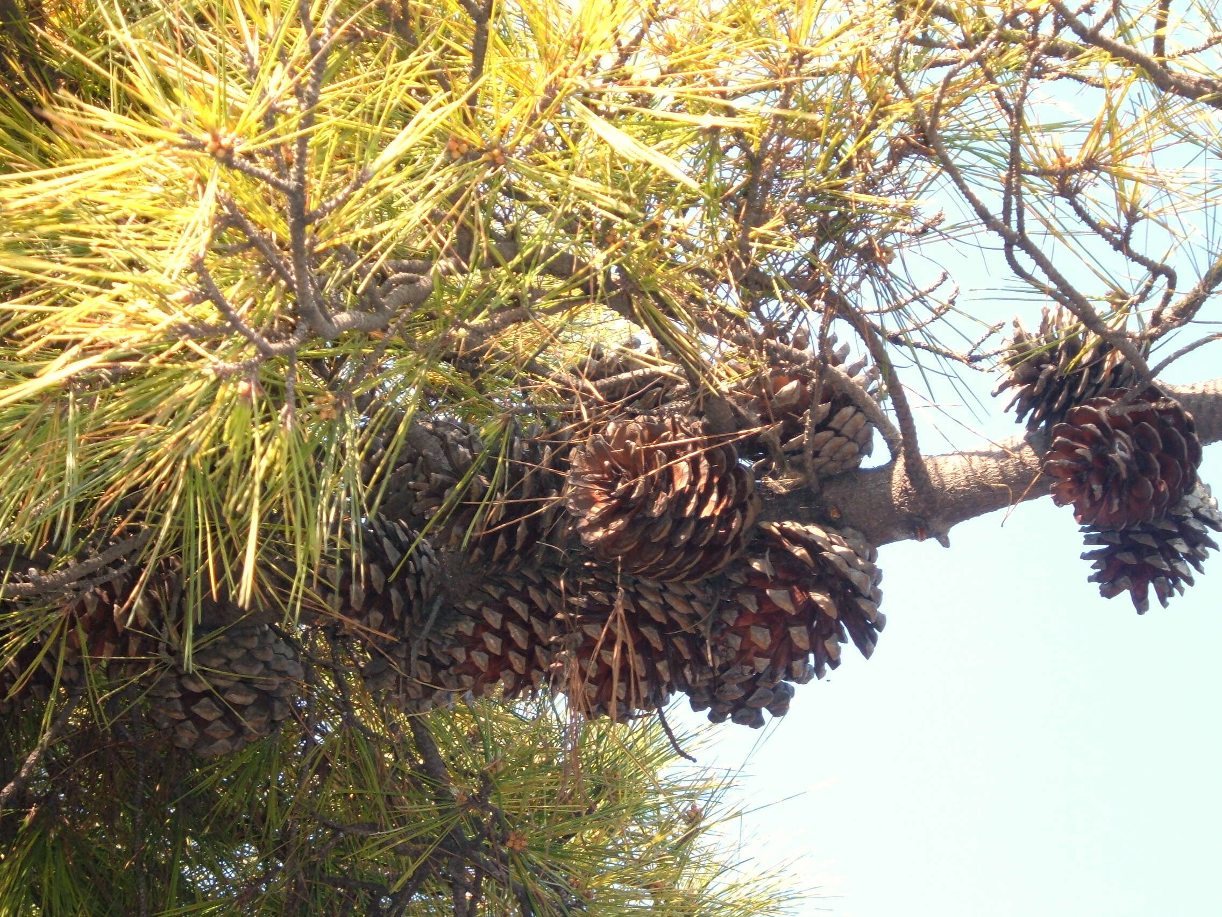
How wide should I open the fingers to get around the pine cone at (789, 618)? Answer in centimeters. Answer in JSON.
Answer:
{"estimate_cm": 6.6}
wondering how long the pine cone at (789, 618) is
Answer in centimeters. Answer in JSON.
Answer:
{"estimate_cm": 9.5}
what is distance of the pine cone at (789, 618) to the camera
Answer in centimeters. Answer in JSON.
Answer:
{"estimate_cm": 69.3}
